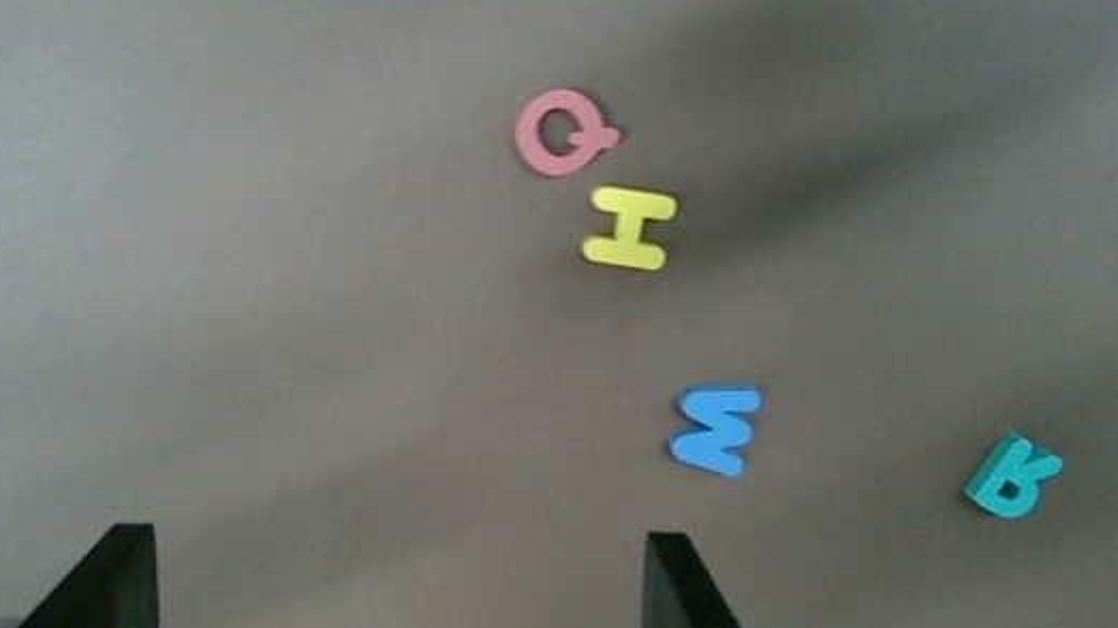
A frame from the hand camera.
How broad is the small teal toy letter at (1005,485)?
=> around 2.8 centimeters
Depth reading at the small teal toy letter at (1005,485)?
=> around 35.9 centimeters
